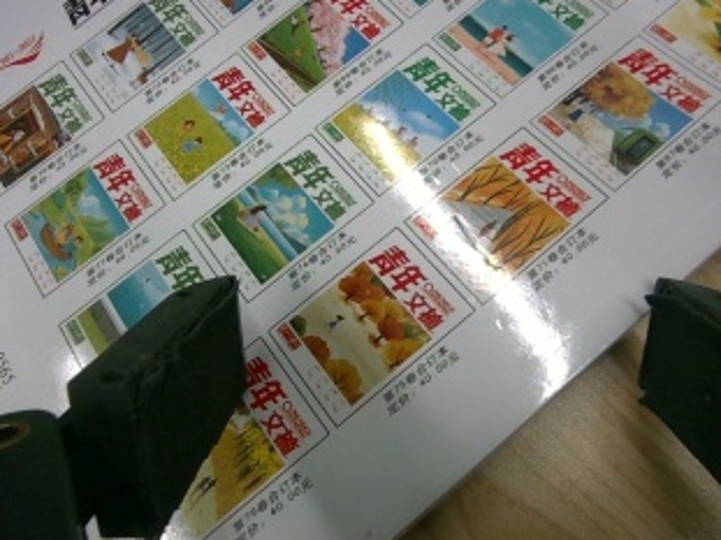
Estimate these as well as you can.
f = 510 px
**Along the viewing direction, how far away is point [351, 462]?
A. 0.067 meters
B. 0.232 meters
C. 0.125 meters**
C.

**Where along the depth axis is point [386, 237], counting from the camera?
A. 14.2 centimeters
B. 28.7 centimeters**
A.

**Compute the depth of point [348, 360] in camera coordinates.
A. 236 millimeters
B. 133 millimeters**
B.

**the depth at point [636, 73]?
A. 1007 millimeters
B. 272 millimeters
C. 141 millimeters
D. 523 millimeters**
C.

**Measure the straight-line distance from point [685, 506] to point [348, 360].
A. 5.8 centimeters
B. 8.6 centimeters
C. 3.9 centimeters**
B.

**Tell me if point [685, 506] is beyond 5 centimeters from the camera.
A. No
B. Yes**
B.

